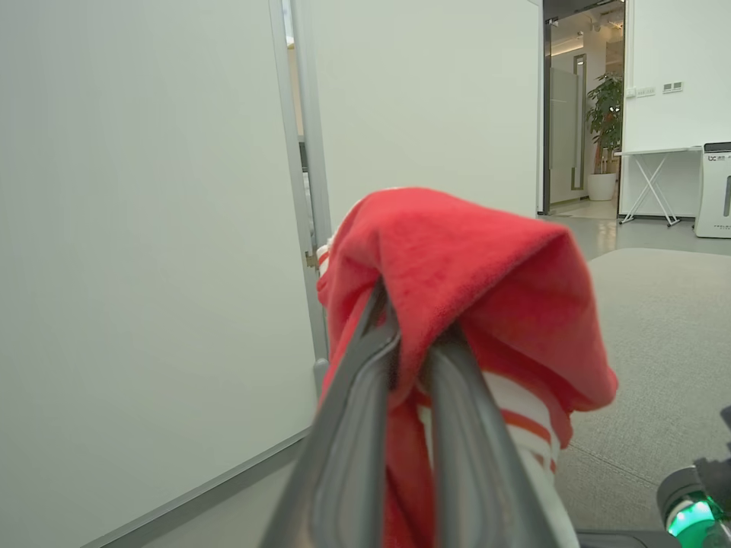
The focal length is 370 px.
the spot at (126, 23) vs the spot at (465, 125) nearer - The spot at (126, 23).
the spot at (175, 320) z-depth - 0.702 metres.
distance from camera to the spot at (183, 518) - 0.784 metres.
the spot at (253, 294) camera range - 0.782 metres.
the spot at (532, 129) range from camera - 1.305 metres.
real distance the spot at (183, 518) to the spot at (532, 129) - 1.516 metres.
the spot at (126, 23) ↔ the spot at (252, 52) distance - 0.203 metres.
